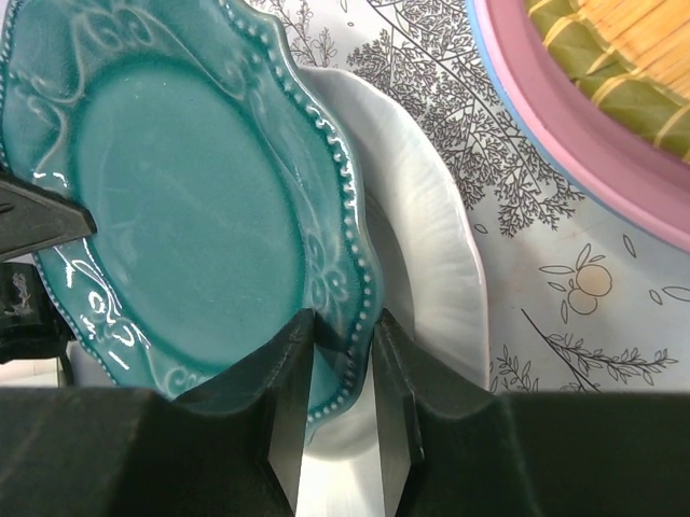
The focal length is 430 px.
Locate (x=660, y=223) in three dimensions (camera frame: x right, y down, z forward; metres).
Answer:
(0.064, -0.008, 0.086)

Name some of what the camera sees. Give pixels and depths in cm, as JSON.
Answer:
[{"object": "pale plate", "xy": [432, 248], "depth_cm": 11.7}]

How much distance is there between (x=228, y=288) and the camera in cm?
18.6

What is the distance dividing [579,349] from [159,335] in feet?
0.641

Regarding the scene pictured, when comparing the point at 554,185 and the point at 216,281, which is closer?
the point at 554,185

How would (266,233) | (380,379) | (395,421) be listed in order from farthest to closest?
1. (266,233)
2. (380,379)
3. (395,421)

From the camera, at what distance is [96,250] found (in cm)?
21.8

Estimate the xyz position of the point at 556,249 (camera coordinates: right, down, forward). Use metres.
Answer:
(0.068, -0.004, 0.135)

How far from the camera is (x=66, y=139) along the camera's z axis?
192 millimetres

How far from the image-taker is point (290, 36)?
22.1cm

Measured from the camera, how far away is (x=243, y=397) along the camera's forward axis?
0.238 ft

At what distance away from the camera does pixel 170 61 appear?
0.151 meters

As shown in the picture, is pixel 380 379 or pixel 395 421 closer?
pixel 395 421

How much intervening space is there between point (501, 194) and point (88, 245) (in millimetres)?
201

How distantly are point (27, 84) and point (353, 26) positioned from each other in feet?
0.463

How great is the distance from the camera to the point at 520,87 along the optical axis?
10.7 cm

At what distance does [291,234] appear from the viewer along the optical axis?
0.506ft

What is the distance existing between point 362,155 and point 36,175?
0.172 m
